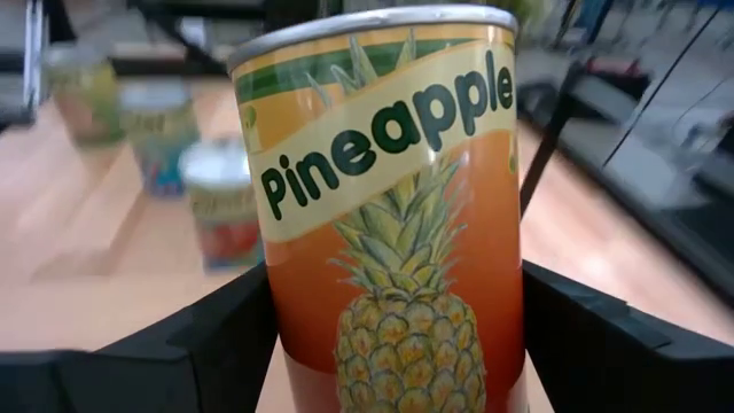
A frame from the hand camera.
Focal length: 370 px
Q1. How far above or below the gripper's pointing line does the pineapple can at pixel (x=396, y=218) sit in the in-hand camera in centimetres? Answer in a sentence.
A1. In the tool frame, the up-or-down offset from the tool line to the pineapple can at pixel (x=396, y=218) is 2.9 cm up.

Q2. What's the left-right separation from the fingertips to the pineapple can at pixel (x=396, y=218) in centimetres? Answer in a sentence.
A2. Centering the tool tip on the pineapple can at pixel (x=396, y=218) calls for a sideways translation of 0.5 cm left.

